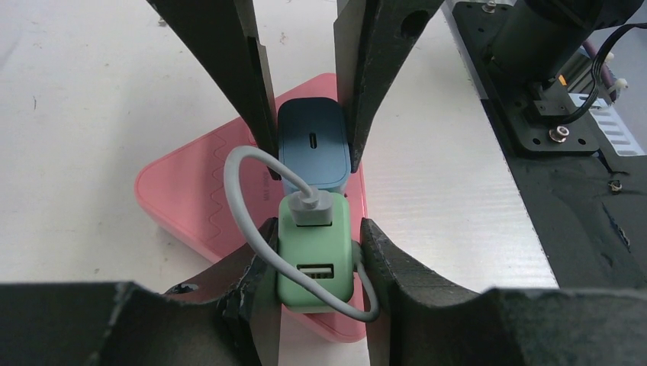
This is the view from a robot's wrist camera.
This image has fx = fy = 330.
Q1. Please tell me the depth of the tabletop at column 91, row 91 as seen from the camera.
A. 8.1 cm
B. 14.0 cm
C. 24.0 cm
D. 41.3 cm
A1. C.

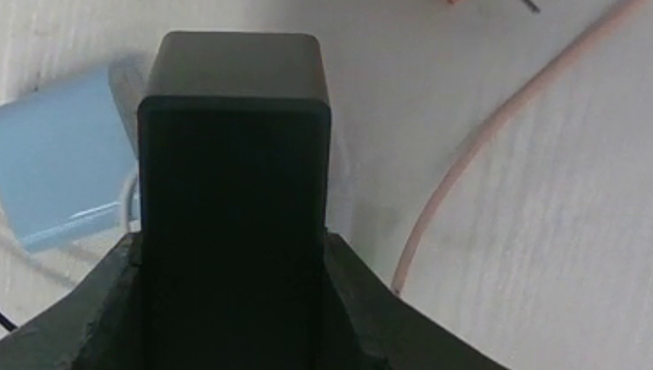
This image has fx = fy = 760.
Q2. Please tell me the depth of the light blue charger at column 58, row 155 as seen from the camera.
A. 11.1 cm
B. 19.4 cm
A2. B.

